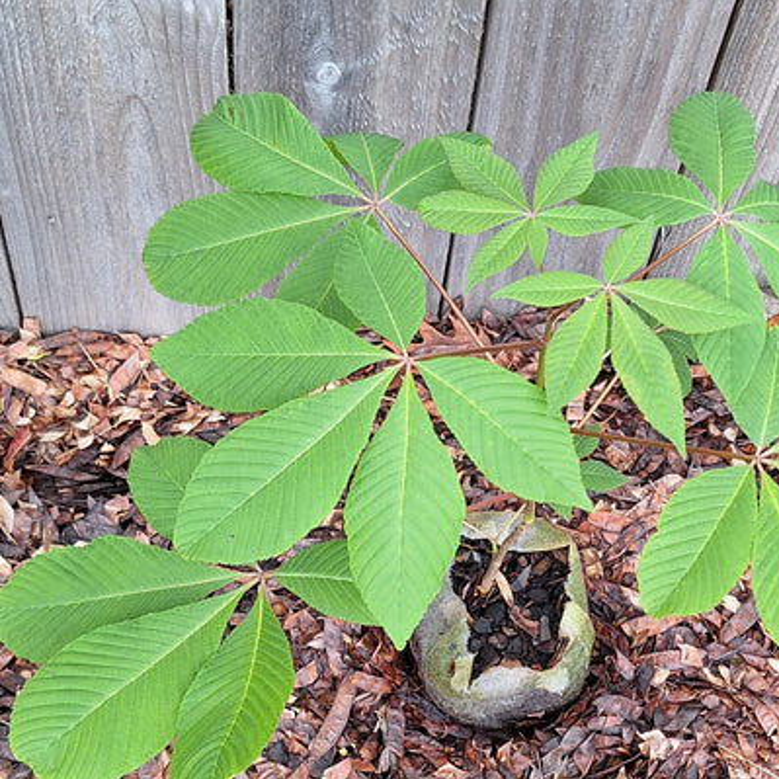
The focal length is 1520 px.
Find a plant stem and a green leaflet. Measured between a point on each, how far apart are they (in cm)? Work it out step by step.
Plant stem: at (428, 274), depth ~ 77.7 cm
Green leaflet: at (403, 516), depth ~ 71.3 cm
Difference in the image plane ~ 12.0 cm
Depth difference = 77.7 - 71.3 = 6.4 cm
Total distance = sqrt(difference in the image plane**2 + depth difference**2) = sqrt(12.0**2 + 6.4**2) = 13.6 cm
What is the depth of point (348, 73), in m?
1.039
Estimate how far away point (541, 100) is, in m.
1.078
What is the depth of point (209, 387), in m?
0.734
